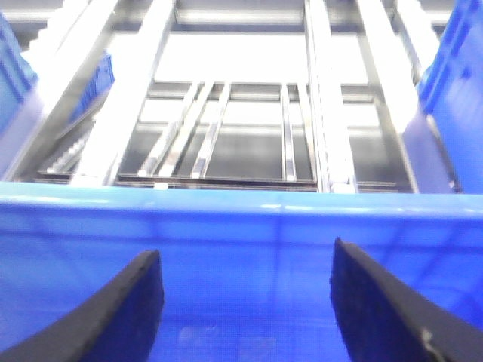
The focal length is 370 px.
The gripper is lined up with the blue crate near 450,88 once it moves twenty-three centimetres to the right and one centimetre up.
